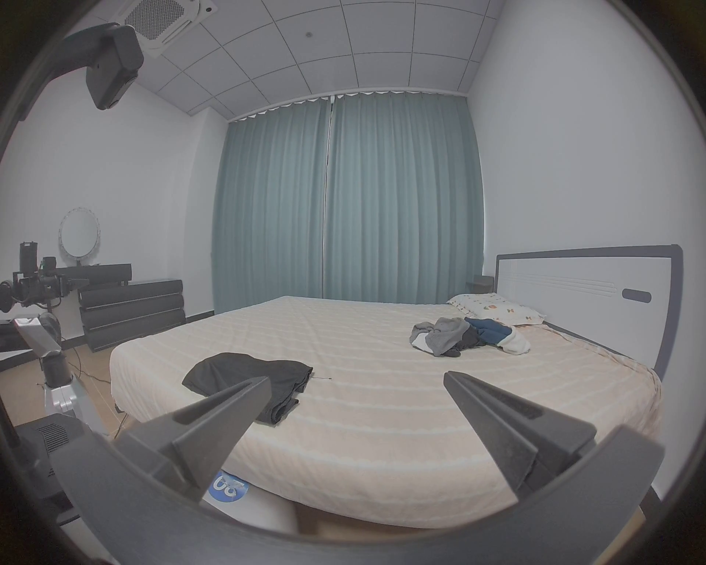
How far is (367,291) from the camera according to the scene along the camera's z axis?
1.97 meters

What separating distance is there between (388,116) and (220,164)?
2.37 metres

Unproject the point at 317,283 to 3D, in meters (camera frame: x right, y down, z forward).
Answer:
(-0.377, 0.005, 2.040)

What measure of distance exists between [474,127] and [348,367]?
2780 mm

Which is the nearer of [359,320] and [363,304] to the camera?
[359,320]

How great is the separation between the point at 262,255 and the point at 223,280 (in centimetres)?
73.1

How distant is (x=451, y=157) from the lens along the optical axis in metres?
1.69

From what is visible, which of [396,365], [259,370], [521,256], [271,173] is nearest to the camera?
[259,370]

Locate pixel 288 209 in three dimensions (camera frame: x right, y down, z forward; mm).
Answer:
(-726, -828, 2022)

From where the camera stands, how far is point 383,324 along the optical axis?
1016mm

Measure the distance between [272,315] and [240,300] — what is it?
1.48m

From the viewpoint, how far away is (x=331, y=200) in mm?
1943

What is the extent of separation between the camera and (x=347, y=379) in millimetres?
502

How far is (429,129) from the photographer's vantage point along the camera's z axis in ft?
5.54

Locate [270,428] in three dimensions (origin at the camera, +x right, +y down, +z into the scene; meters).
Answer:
(-0.165, 0.289, 0.304)

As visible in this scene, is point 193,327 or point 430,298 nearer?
point 193,327

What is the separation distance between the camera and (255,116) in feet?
6.59

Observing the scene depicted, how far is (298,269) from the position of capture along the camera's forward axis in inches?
81.29

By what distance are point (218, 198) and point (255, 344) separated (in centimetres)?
251.2

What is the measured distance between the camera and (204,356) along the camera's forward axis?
526 mm

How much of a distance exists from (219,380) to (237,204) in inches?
94.92

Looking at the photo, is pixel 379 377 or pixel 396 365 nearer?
pixel 379 377

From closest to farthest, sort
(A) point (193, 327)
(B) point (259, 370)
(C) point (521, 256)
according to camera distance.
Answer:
1. (B) point (259, 370)
2. (A) point (193, 327)
3. (C) point (521, 256)
